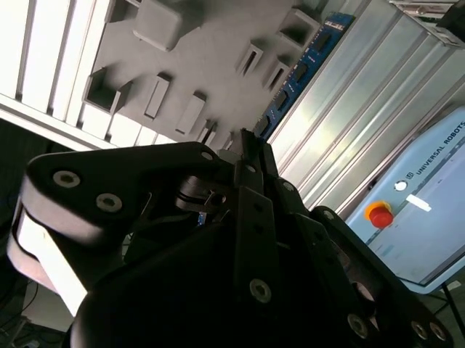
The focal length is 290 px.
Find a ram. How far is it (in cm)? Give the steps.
Location: (305, 65)
Opposite edges: (257, 134), (344, 14)
Size in pixels = sqrt((344 - 257)**2 + (134 - 14)**2) = 148 px
Real size ~ 6.9 cm
Distance = focal length * real size / size in pixels = 290 * 6.9 / 148 = 13.5 cm
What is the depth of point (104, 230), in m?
0.067
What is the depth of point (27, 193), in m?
0.069
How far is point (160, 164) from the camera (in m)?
0.095
